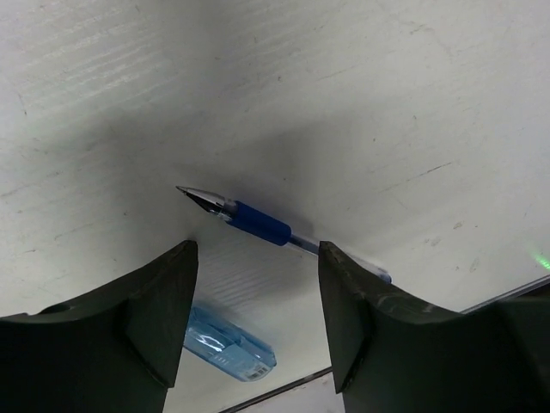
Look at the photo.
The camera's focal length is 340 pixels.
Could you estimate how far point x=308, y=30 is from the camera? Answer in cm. around 10.7 centimeters
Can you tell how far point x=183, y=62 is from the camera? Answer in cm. around 10.3 centimeters
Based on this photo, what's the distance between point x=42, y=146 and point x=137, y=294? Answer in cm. around 6.1 centimeters
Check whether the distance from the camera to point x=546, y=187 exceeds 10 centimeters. yes
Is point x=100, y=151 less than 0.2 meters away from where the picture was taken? yes
